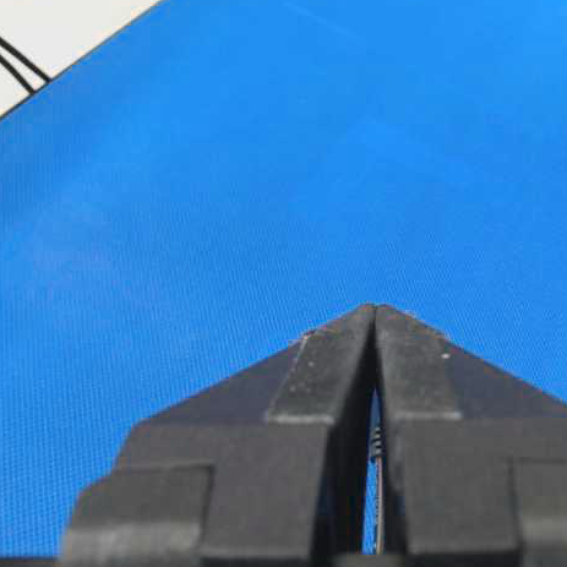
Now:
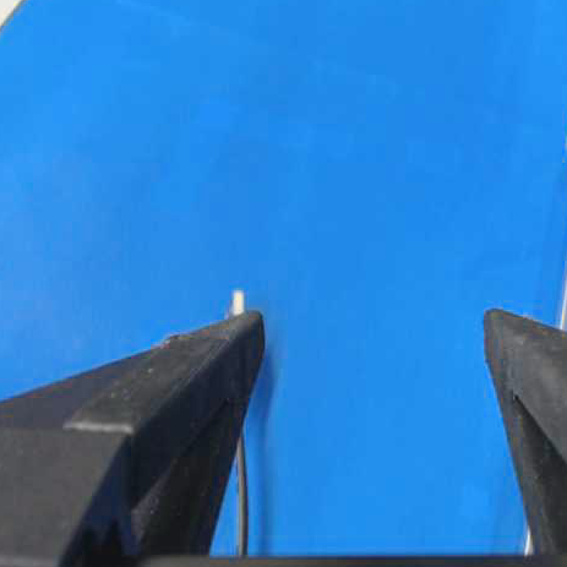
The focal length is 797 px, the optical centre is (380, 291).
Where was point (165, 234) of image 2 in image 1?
[315, 246]
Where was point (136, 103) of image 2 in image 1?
[301, 111]
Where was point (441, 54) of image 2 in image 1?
out of view
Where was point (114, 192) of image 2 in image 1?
[265, 192]
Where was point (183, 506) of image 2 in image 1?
on the gripper
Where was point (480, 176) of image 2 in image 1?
out of view
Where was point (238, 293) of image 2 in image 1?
hidden
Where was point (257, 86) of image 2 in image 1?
[429, 123]
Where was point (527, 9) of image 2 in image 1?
out of view
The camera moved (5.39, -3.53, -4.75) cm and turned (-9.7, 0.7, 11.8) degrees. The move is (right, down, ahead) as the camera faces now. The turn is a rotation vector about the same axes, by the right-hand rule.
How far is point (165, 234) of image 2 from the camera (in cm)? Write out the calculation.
In image 1: (315, 246)
Lens distortion: small
Without the rotation = (315, 246) rotated by (9.7, -0.7, -11.8) degrees = (282, 125)
Parallax in x = 282 - 165 = 117 px
Pixels from centre = 282 - 380 = -98 px
Depth = (focal length * move right - pixels from centre * move ahead) / parallax = (797 * 5.39 - (-98) * (-4.75)) / 117 = (4295.83 - 465.5) / 117 = 3830.33 / 117 = 32.7 cm
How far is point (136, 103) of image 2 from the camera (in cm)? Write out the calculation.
In image 1: (301, 111)
Lens distortion: small
Without the rotation = (301, 111) rotated by (9.7, -0.7, -11.8) degrees = (235, -15)
Parallax in y = -15 - 103 = -118 px
Pixels from centre = -15 - 291 = -306 px
Depth = (focal length * move down - pixels from centre * move ahead) / parallax = (797 * (-3.53) - (-306) * (-4.75)) / (-118) = (-2813.41 - 1453.5) / (-118) = -4266.91 / (-118) = 36.2 cm
